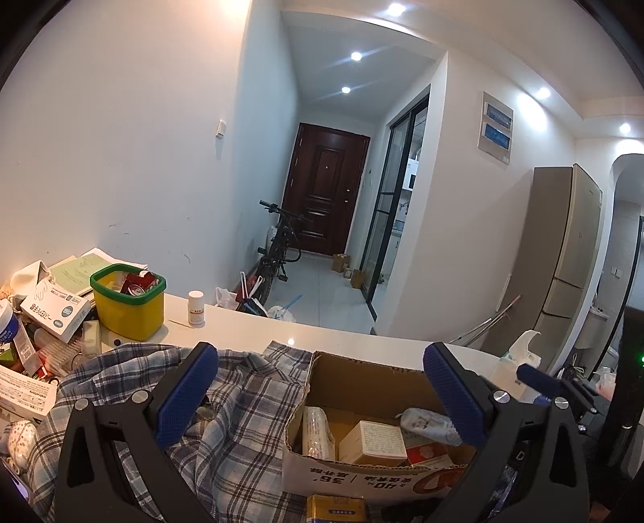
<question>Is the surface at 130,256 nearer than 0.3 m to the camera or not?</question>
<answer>no</answer>
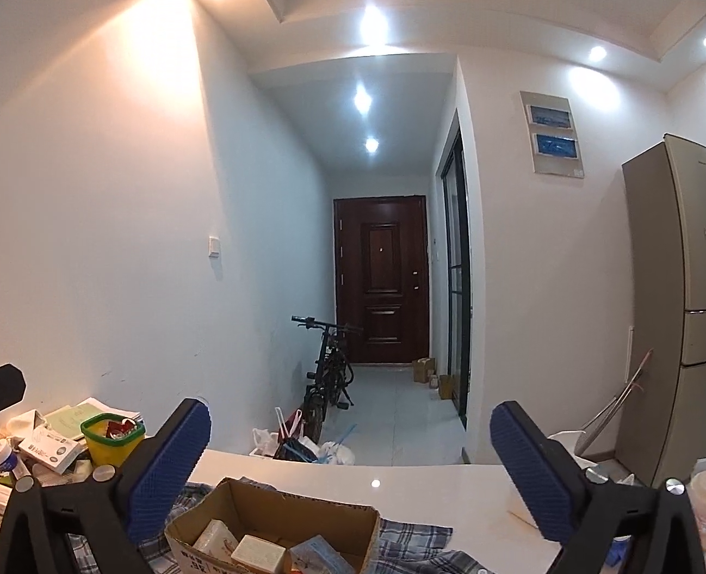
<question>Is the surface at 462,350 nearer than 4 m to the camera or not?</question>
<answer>yes</answer>
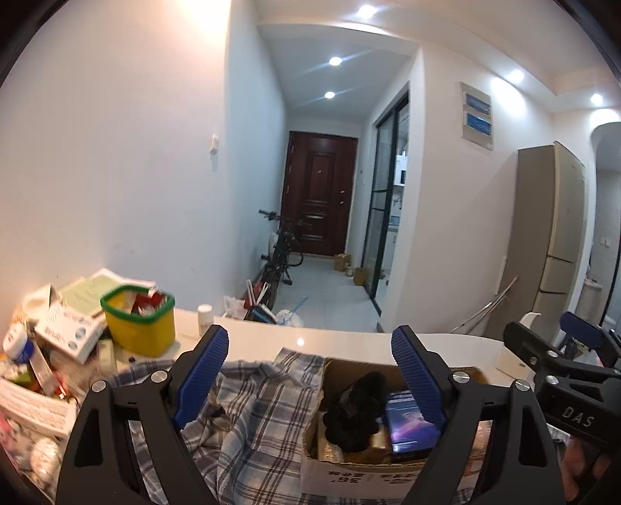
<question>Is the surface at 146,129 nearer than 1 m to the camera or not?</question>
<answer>yes</answer>
